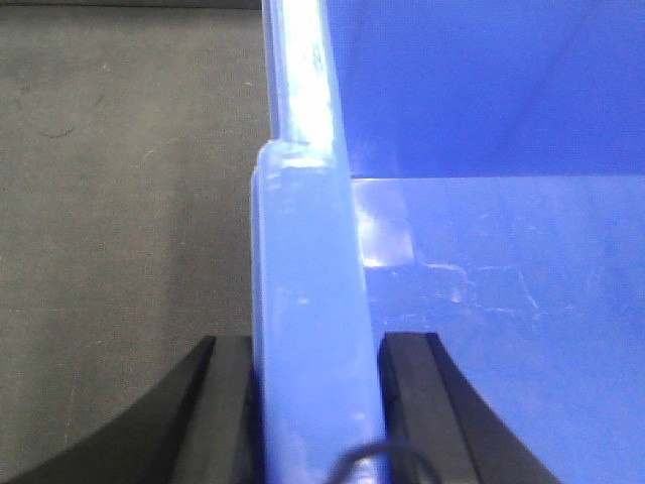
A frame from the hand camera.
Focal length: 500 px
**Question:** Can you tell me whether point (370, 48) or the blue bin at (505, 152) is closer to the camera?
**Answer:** point (370, 48)

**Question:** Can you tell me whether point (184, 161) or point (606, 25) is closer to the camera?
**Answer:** point (606, 25)

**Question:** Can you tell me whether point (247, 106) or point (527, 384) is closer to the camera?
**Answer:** point (527, 384)

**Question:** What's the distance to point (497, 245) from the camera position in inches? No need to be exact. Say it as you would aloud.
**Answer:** twelve inches

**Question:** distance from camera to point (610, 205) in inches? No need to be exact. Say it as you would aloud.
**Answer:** thirteen inches

